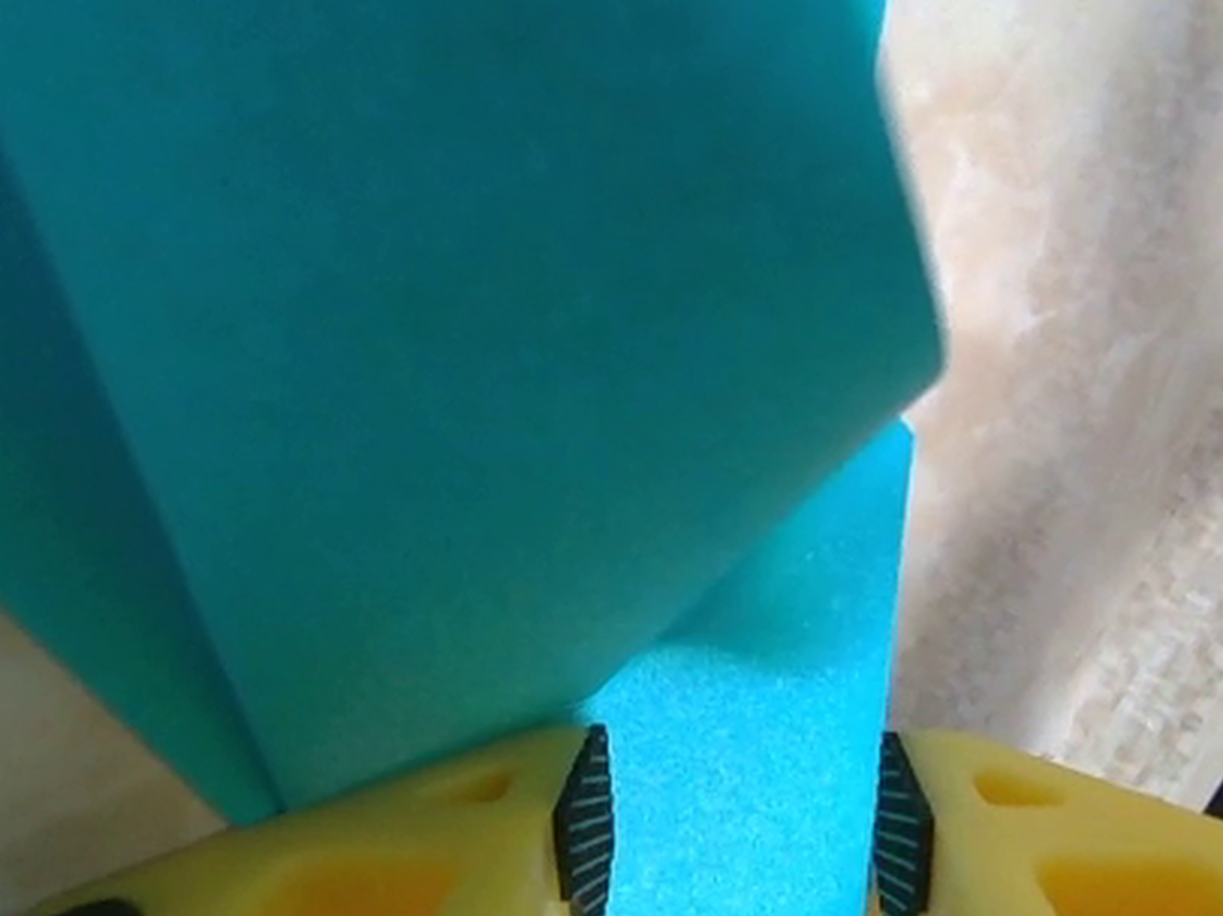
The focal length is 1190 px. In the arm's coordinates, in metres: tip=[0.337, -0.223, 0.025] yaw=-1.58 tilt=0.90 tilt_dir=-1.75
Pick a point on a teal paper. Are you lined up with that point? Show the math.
Teal paper: at (393, 161)
Spot straight below the gripper: (692, 748)
Offset right in the image ≈ -0.014 m
Offset up in the image ≈ 0.055 m
Image right, in the arm's axes = (cos(yaw), sin(yaw)) = (cos(-1.58), sin(-1.58)) = (-0.009, -1.000)
Image up, in the arm's axes = (-sin(yaw), cos(yaw)) = (1.000, -0.009)
Move = offset right × image right + offset up × image up = -0.014 × (-0.009, -1.000) + 0.055 × (1.000, -0.009) = (0.055, 0.014) m
New position = tip + move = (0.337, -0.223) + (0.055, 0.014) = (0.392, -0.209) m
Length of the move = √(0.055² + 0.014²) = 0.057 m
Lined up (within 0.02 m)? 0.057 ≥ 0.02, so no
